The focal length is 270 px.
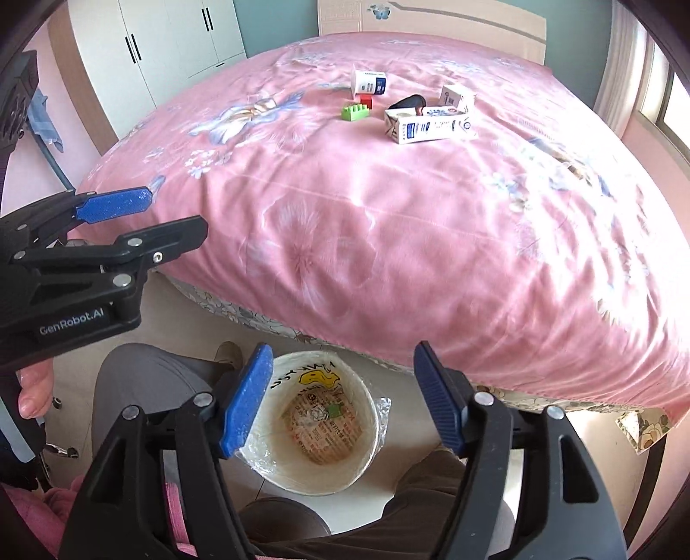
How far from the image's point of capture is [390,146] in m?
0.310

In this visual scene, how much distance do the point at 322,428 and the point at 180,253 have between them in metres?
0.636

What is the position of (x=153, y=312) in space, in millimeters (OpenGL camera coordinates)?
(-745, -123, -847)

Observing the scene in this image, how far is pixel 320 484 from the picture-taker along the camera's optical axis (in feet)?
1.182

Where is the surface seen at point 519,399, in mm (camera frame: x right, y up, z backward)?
(268, -177, -304)

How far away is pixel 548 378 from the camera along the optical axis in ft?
0.729

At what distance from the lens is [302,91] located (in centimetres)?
47.9

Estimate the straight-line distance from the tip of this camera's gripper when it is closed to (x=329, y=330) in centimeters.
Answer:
18.8

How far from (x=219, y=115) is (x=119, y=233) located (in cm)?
33.5

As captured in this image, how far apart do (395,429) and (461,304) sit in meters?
0.530

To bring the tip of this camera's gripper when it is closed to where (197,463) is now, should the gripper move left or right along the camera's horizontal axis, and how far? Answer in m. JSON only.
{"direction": "left", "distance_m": 0.038}

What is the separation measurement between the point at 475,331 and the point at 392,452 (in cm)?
52.6

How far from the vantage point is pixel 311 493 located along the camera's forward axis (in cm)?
31.5

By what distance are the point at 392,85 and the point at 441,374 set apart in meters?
0.625

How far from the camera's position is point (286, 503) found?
48.1 centimetres

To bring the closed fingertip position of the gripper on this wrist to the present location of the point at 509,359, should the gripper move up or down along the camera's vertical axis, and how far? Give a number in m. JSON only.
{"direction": "down", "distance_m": 0.044}

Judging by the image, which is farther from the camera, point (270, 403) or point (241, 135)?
point (270, 403)

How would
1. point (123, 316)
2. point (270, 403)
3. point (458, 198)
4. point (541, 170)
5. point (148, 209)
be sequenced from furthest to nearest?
point (270, 403), point (148, 209), point (541, 170), point (458, 198), point (123, 316)

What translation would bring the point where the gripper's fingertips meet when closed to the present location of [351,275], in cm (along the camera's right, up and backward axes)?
(0.8, 4.3, -12.5)

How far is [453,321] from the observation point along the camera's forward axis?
0.762 feet

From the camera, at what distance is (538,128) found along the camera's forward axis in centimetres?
35.6

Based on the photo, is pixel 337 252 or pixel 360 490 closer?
pixel 337 252

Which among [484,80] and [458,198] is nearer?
[458,198]

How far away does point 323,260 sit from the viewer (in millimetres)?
262

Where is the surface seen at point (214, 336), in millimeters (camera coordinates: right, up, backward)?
(-418, -179, -784)

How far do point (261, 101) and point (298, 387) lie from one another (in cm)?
66.5

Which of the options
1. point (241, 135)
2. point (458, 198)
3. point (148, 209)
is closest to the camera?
point (458, 198)
